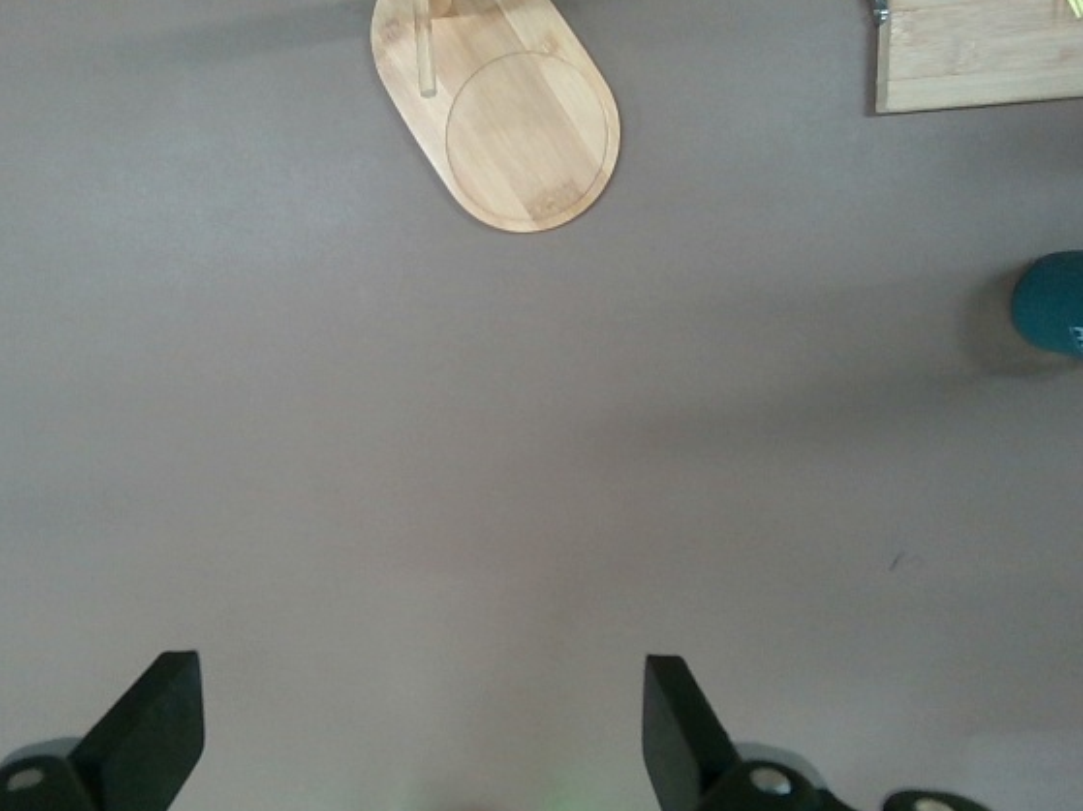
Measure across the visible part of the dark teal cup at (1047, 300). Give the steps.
Actual size: about 6.9 cm
Opposite edges: (1047, 256), (1047, 349)
Size in the image = 349 - 256 = 93 px
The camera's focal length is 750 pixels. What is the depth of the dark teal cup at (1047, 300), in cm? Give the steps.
Depth = focal length * actual size / size in the image = 750 * 6.9 / 93 = 55.6 cm
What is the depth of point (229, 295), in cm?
60.2
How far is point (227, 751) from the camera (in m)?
0.702
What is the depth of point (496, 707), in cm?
67.8
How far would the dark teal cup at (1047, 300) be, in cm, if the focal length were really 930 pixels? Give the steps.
Depth = focal length * actual size / size in the image = 930 * 6.9 / 93 = 69.0 cm
